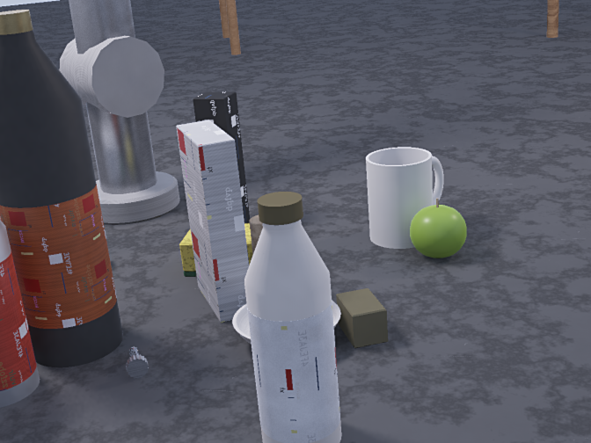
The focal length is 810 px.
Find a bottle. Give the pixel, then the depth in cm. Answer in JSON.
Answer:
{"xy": [47, 199], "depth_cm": 67.5}

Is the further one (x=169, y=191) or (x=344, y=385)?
(x=169, y=191)

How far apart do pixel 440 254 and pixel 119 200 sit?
43.5 centimetres

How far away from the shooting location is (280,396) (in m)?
0.56

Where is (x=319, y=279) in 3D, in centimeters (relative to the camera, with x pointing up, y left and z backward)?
(-3.9, -1.6, -54.3)

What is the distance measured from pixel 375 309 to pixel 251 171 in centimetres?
57.1

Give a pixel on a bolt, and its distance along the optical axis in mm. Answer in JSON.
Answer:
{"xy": [136, 364], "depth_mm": 698}

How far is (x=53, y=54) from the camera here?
8.794ft

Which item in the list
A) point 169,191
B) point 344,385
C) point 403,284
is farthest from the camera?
point 169,191

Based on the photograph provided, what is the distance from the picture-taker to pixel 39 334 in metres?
0.72

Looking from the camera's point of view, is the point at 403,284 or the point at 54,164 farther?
the point at 403,284

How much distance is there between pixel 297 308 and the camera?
21.15 inches

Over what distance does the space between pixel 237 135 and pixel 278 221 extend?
474 millimetres

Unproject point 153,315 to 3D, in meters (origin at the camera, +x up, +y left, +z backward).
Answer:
(-0.095, 0.144, -0.815)

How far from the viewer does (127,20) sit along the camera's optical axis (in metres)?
1.02

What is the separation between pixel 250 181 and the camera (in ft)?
3.95

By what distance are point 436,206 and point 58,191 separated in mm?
404

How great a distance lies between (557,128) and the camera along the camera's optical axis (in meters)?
1.33

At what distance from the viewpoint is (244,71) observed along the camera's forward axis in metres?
2.07
